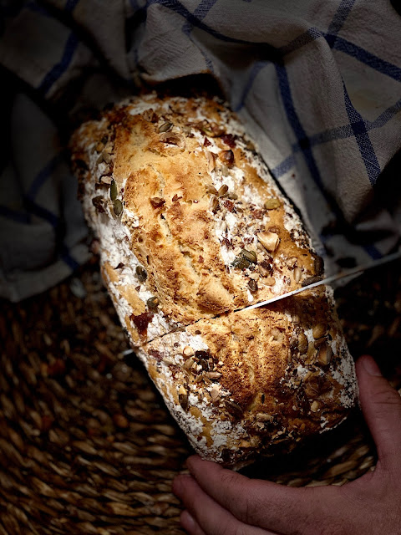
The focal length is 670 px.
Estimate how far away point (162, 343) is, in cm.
40.5
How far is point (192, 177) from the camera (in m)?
0.398
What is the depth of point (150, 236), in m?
0.395
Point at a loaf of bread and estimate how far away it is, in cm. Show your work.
Pixel: (209, 273)
Edge pixels: (129, 100), (291, 446)
Apparent size = √((291 − 129)² + (446 − 100)²) = 382 px
Physical size ≈ 23.0 cm
Distance = focal length × physical size ÷ apparent size = 670 × 23.0 ÷ 382 = 40.3 cm
